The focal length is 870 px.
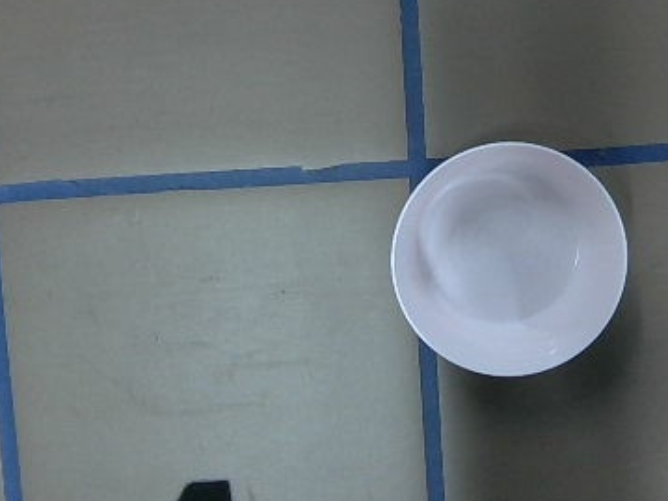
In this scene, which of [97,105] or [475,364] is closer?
[475,364]

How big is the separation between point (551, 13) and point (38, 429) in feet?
1.232

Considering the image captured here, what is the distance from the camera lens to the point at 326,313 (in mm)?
501

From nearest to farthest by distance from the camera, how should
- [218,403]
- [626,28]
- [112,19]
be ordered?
[626,28] < [112,19] < [218,403]

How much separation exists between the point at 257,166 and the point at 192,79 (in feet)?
0.195

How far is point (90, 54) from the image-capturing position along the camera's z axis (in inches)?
19.16

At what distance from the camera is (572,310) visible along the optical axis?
45.8 cm

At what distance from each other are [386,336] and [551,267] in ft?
0.333

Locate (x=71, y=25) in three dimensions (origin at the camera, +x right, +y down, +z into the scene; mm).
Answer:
(-142, -123, 484)

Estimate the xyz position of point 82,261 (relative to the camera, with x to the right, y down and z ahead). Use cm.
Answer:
(-14.0, 0.5, 51.1)

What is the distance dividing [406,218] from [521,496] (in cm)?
18.5

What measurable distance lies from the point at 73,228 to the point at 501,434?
0.269m

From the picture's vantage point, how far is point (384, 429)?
0.511 meters

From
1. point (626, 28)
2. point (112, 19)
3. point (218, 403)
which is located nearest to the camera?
point (626, 28)

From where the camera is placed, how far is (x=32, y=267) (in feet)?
1.689

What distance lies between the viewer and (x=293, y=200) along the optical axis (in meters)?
0.490

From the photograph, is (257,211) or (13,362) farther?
(13,362)

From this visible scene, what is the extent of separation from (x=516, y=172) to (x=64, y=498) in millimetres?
324

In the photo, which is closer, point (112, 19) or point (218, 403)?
point (112, 19)

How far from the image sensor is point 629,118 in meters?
0.461

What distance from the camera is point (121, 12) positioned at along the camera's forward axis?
18.88 inches

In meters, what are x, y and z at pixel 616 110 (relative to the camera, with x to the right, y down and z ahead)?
(0.155, -0.076, 0.461)

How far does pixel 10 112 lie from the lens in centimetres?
49.8
